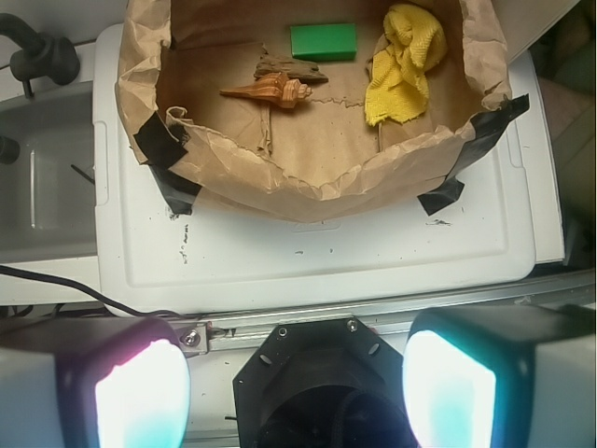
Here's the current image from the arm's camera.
Q1. I'd like to know the distance between the green block @ (x=324, y=41) and the spot at pixel (x=323, y=50).
A1. 0.009 m

Q2. Locate the brown paper bin and estimate the distance from the camera (metres).
A2. (x=308, y=191), 0.153 m

